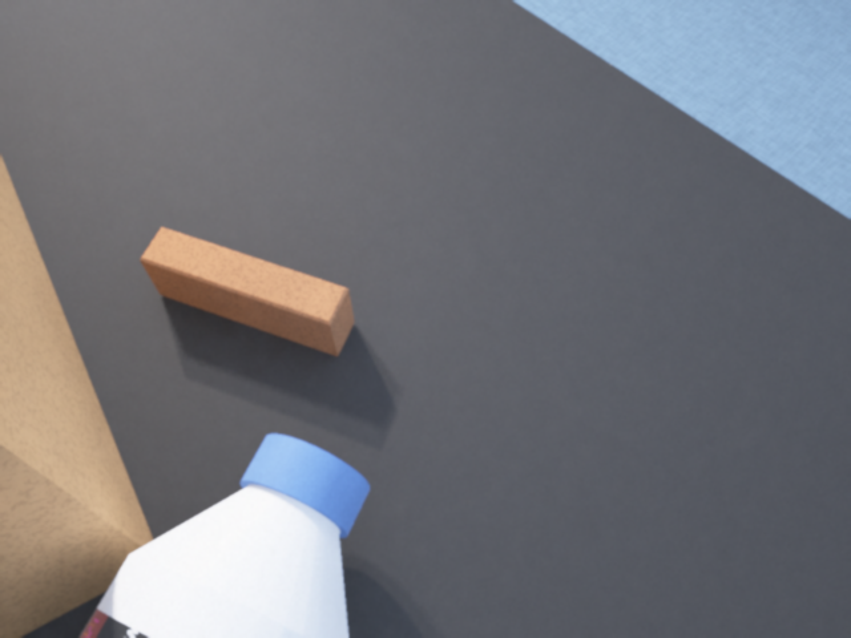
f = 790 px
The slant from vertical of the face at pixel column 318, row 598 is 32°.
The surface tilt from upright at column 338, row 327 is 0°.
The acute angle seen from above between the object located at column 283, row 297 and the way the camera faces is 68°.
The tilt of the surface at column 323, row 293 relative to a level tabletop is 0°.
